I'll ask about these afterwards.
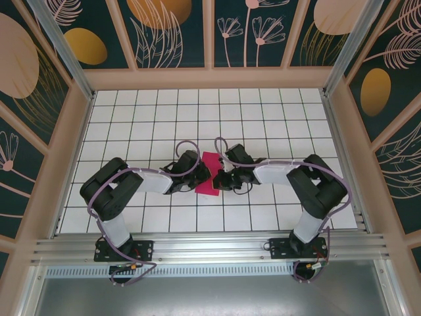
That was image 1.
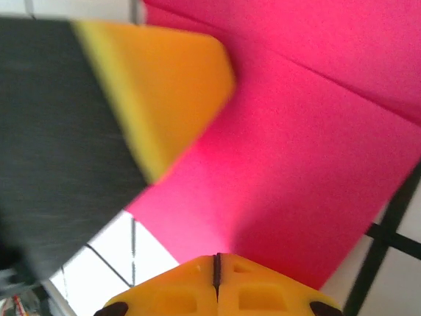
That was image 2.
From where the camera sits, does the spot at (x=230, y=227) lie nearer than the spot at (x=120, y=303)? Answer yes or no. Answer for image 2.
no
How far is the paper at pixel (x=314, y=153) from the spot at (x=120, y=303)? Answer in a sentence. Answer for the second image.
It's about 5.9 centimeters.
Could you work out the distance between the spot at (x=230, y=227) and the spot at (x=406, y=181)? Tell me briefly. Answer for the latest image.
Just about 5.6 centimeters.
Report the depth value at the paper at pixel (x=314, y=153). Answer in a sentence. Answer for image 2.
Its depth is about 7.6 centimeters.
